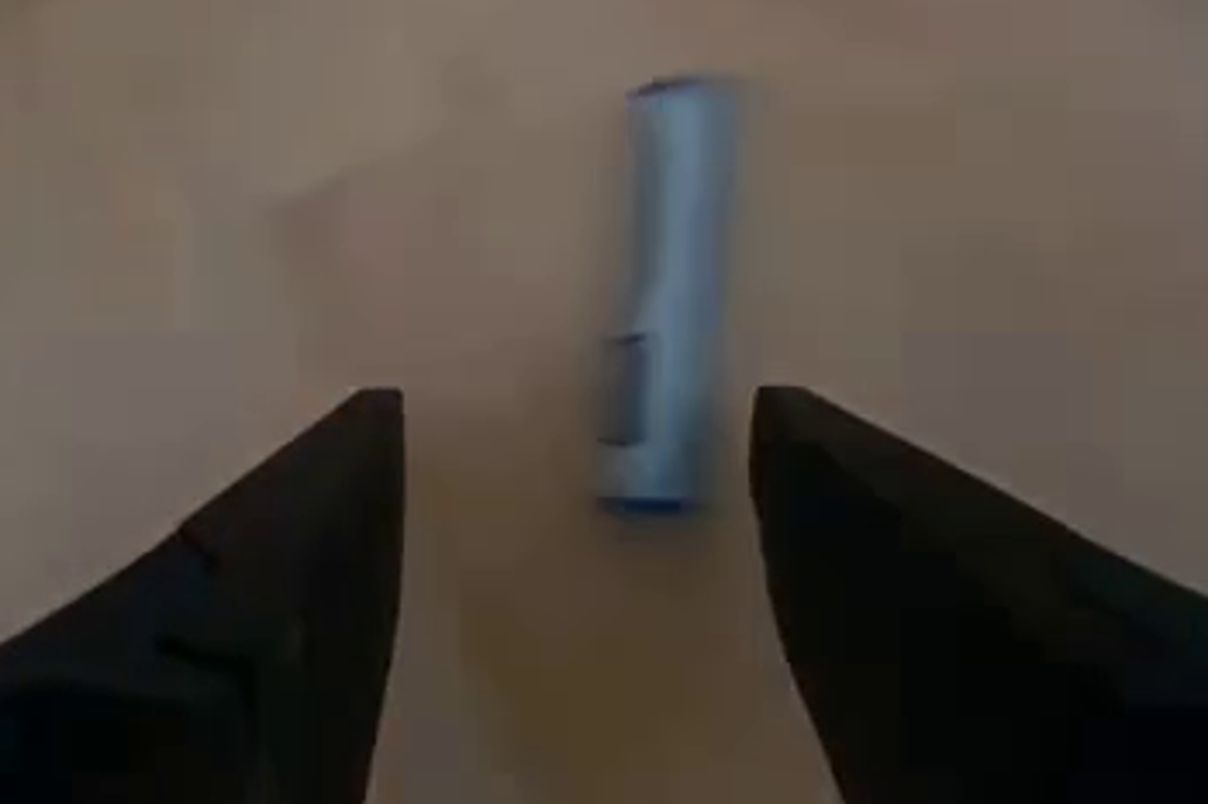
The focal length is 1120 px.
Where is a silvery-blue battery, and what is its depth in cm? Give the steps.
Pixel: (660, 422)
Endpoints: (653, 513), (687, 76)
Size in the image = sqrt((687 - 653)^2 + (513 - 76)^2) = 438 px
True size ≈ 4.6 cm
Distance from the camera = focal length * true size / size in the image = 1120 * 4.6 / 438 = 11.8 cm
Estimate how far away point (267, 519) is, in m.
0.075
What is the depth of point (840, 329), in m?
0.115
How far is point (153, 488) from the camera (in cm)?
11.4
